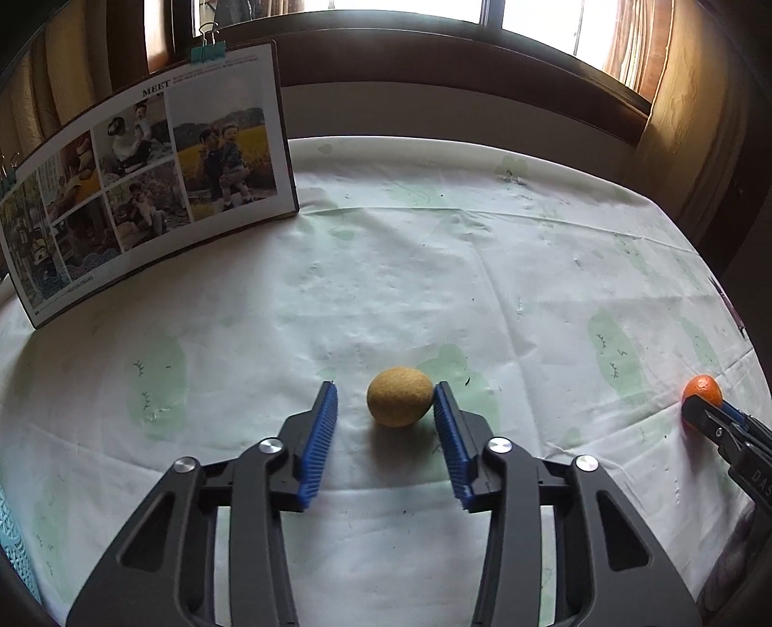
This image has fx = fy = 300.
### width of the small round yellow-brown fruit? I need it in centimetres.
Around 2.6 centimeters across.

### Estimate depth: the small round yellow-brown fruit. I need it in centimetres.
It's about 10.9 centimeters away.

